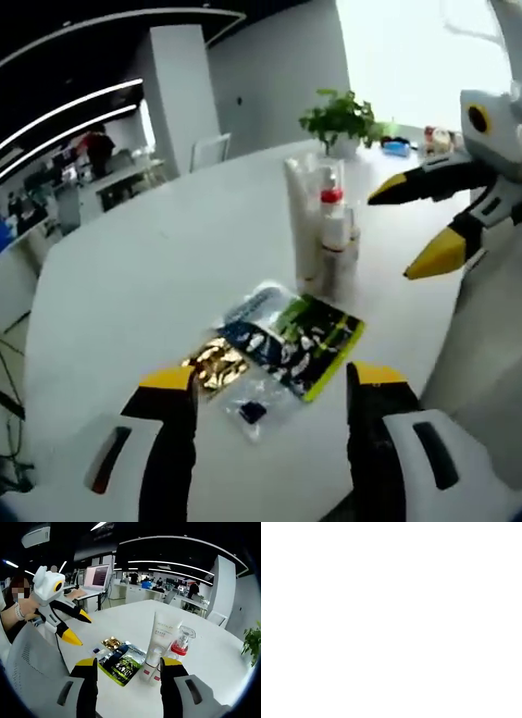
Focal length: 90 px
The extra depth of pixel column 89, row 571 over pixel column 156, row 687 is 529 mm.
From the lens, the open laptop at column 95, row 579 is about 681 mm away.
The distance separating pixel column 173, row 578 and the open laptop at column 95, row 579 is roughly 4923 mm.
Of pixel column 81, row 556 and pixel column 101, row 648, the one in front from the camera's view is pixel column 101, row 648.
